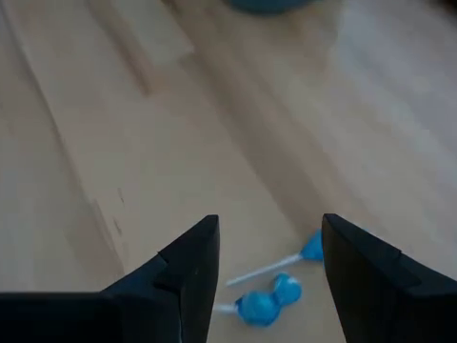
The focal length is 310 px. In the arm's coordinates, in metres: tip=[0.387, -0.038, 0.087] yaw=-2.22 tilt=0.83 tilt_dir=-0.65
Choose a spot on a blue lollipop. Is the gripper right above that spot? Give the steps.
Blue lollipop: pixel (257, 308)
Where the gripper would land: (250, 271)
Error right in the picture ≈ 0.003 m
Error up in the picture ≈ -0.023 m
Picture right, in the arm's axes = (cos(yaw), sin(yaw)) = (cos(-2.22), sin(-2.22)) = (-0.605, -0.797)
Picture up, in the arm's axes = (-sin(yaw), cos(yaw)) = (0.797, -0.605)
Move = error right · picture right + error up · picture up = 0.003 · (-0.605, -0.797) + (-0.023) · (0.797, -0.605) = (-0.020, 0.012) m
Goal = tip + move = (0.387, -0.038) + (-0.020, 0.012) = (0.367, -0.026) m
Length of the move = √((-0.020)² + 0.012²) = 0.023 m
Lined up (within 0.02 m)? 0.023 ≥ 0.02, so no
